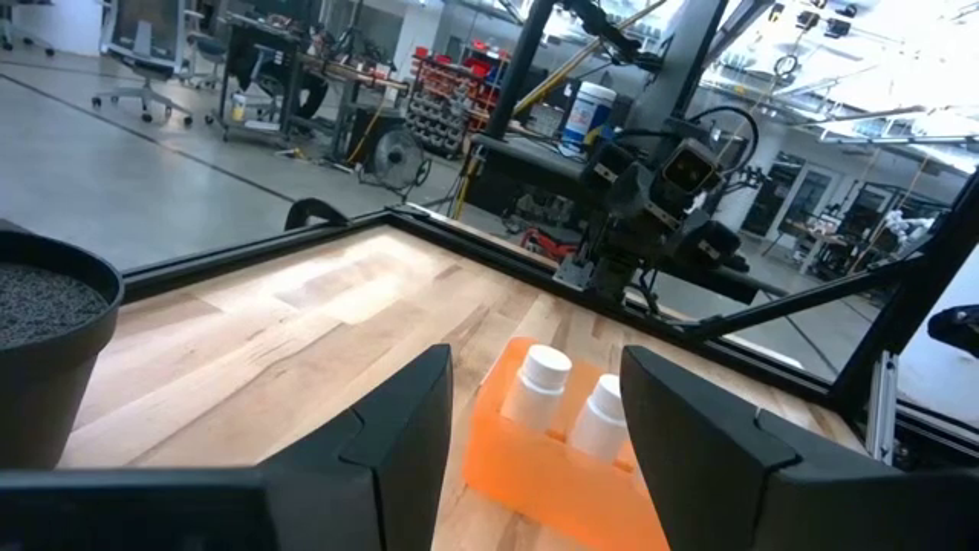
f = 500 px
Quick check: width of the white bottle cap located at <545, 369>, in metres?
0.035 m
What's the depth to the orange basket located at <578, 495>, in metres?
0.306 m
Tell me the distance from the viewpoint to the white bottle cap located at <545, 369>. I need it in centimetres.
38.7 cm
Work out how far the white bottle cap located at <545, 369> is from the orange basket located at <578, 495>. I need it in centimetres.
10.3 cm
